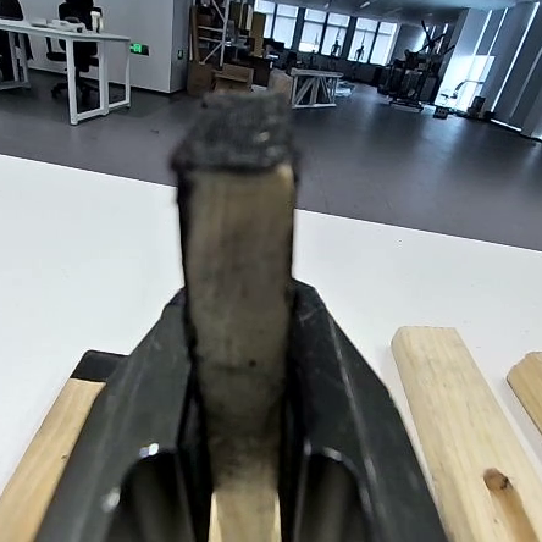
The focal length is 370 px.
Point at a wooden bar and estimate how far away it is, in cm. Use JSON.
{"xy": [236, 220], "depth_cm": 4.9}
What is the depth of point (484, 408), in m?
0.148
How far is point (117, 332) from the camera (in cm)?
18.0
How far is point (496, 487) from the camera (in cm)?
12.4
